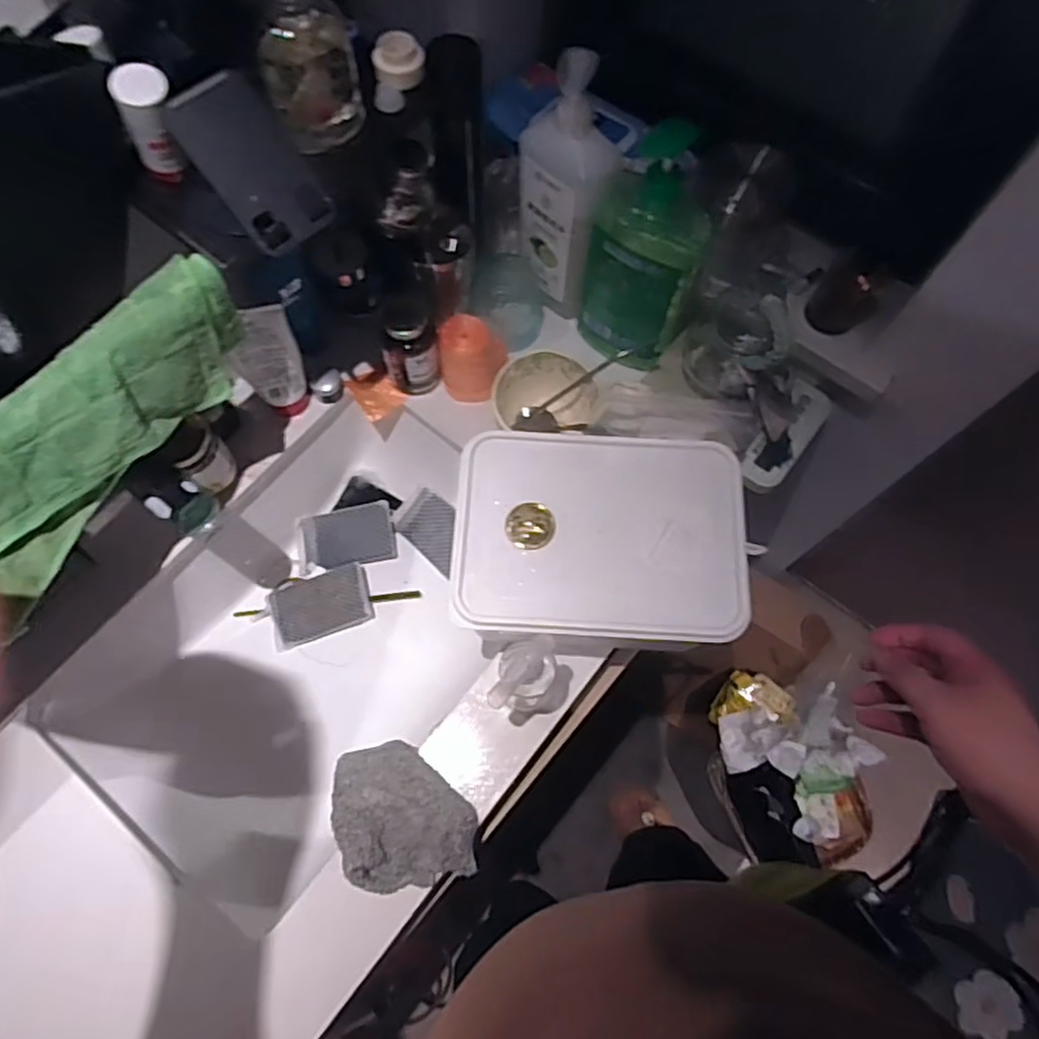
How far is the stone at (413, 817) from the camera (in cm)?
63.2
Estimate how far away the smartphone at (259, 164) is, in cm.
49.6
